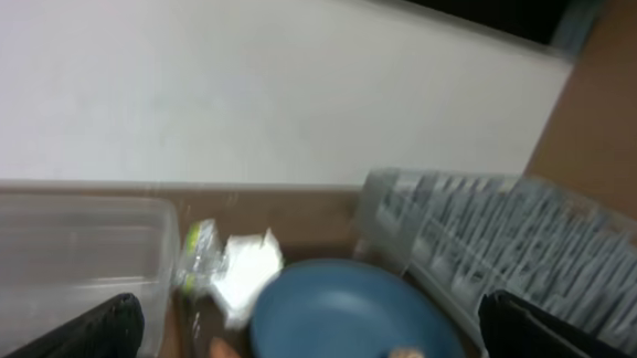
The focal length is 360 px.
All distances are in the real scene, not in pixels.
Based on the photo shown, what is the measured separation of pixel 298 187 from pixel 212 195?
0.181 metres

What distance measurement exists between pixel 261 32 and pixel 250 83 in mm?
82

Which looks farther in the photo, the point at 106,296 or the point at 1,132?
the point at 1,132

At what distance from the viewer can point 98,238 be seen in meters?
0.356

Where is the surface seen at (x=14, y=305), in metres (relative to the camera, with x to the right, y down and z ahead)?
(-0.285, 0.119, 0.327)

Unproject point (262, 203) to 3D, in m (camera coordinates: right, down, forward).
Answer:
(-0.100, 0.044, 0.632)

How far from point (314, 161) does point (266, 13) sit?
283 mm

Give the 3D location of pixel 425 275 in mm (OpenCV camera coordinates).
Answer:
(141, 127, 471)

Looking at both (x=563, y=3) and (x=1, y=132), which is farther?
(x=563, y=3)

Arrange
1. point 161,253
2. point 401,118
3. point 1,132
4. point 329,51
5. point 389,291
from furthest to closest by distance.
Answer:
point 401,118 → point 329,51 → point 1,132 → point 389,291 → point 161,253

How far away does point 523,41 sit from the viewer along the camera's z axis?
860 millimetres

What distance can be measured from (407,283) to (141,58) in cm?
50.1

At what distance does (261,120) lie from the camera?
638 millimetres

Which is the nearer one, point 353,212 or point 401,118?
point 353,212

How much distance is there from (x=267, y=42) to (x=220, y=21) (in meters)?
0.081

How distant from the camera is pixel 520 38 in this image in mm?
861

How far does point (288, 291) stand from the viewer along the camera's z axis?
38.9 cm

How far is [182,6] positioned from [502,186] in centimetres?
70.7

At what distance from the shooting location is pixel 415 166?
0.845m

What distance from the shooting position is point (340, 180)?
0.769 m

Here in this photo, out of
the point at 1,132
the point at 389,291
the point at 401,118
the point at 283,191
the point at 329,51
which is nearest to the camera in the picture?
the point at 389,291

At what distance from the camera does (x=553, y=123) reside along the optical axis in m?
0.971

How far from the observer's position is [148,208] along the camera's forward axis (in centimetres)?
36.3
